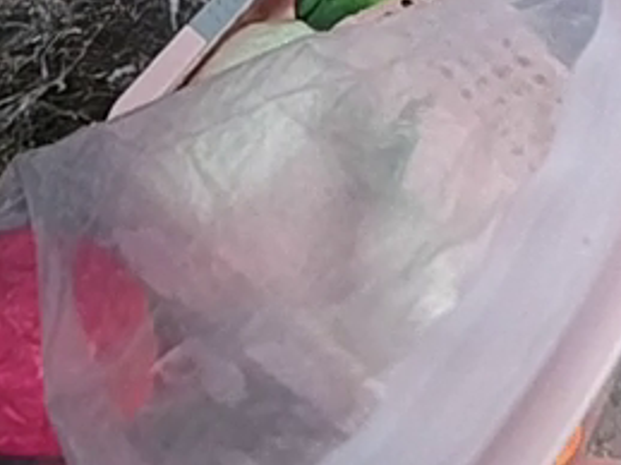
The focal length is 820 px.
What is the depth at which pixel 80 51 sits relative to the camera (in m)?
0.374

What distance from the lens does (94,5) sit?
0.383 m

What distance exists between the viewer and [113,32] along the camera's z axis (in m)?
0.384

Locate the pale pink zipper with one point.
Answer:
[579, 240]

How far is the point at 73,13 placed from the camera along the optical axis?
376mm

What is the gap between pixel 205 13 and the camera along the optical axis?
1.032ft

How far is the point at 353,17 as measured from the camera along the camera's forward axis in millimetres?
429
